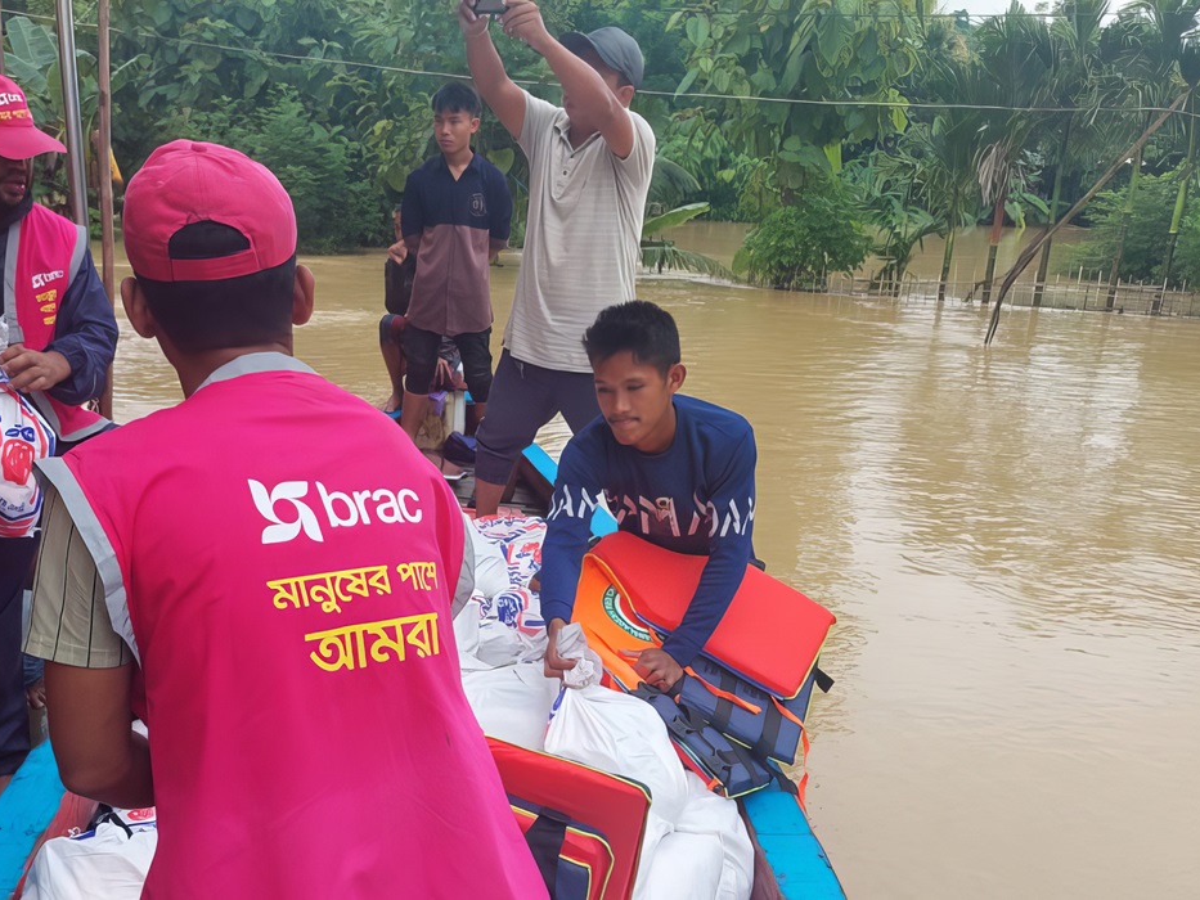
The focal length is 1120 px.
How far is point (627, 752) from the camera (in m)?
2.41
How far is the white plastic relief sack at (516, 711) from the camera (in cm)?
270.5
